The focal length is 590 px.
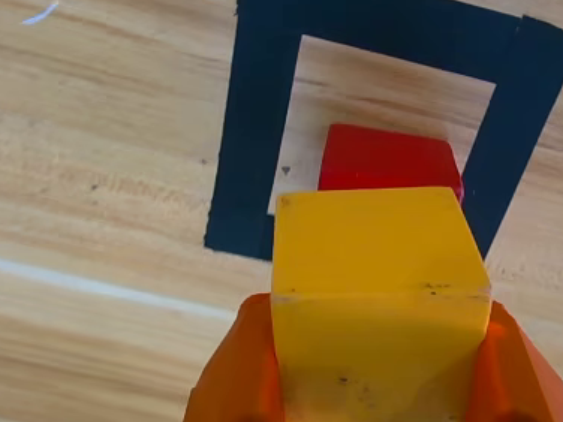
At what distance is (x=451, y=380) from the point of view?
0.392 ft

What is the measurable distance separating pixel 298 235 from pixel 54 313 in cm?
16.2

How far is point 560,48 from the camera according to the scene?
0.176 m

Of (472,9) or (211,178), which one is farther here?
(211,178)

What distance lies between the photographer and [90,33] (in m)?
0.196

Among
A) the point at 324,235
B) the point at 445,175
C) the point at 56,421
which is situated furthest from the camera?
the point at 56,421

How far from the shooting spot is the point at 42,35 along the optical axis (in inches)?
7.79

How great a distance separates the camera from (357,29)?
183mm

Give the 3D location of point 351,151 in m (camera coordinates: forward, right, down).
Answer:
(0.176, 0.021, -0.017)

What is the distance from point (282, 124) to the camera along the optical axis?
0.199 metres

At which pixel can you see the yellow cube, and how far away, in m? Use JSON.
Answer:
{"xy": [376, 306], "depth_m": 0.109}

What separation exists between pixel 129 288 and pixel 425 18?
0.147m

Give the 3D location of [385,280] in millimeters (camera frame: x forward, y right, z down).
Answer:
(110, 20, 13)

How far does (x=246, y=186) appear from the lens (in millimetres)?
211

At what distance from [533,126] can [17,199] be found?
0.183m

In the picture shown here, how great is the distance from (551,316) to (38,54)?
20.3 cm

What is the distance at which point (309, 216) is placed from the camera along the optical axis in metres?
0.127

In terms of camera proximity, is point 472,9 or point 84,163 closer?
point 472,9
